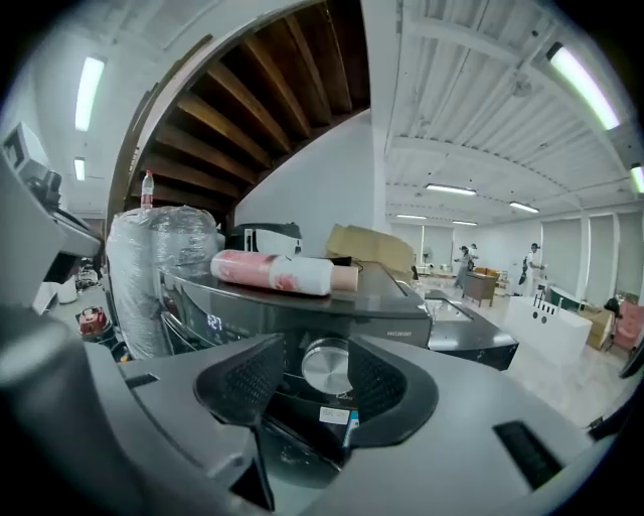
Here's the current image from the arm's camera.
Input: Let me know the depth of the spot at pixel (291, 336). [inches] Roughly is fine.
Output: 6 inches
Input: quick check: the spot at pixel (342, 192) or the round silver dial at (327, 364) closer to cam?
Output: the round silver dial at (327, 364)
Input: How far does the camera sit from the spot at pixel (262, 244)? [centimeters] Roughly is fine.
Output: 117 centimeters
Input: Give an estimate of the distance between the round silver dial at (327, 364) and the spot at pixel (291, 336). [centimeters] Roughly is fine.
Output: 5 centimeters
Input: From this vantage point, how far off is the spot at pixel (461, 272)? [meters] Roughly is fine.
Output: 3.49 meters
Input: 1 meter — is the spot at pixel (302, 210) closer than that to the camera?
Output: no
